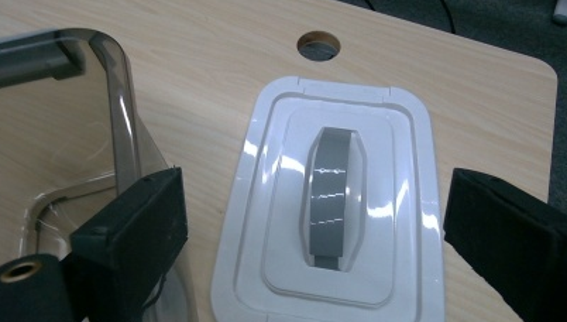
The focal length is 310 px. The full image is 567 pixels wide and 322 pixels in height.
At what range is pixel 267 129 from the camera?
0.289 meters

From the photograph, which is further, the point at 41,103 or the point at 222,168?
the point at 222,168

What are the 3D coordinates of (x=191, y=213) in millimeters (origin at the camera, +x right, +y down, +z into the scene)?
(-78, 45, 260)

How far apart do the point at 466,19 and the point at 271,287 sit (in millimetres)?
1483

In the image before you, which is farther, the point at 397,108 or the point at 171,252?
the point at 397,108

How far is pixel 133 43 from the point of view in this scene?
359mm

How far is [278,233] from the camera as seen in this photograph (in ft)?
0.789

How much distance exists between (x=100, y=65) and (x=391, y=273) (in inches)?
9.47

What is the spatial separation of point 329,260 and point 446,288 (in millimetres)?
92

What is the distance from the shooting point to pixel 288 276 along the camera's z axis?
225mm

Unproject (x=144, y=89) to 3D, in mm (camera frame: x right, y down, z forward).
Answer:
(-147, -75, 326)

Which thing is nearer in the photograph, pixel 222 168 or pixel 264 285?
pixel 264 285

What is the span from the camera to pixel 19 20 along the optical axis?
383 millimetres

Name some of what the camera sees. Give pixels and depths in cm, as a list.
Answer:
- box wall (123, 126): 14.9 cm
- grey handle (336, 197): 21.6 cm

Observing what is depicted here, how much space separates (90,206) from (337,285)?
0.216 meters

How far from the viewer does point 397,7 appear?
133.1cm

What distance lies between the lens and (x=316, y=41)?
37.0 cm

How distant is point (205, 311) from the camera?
22.5 centimetres
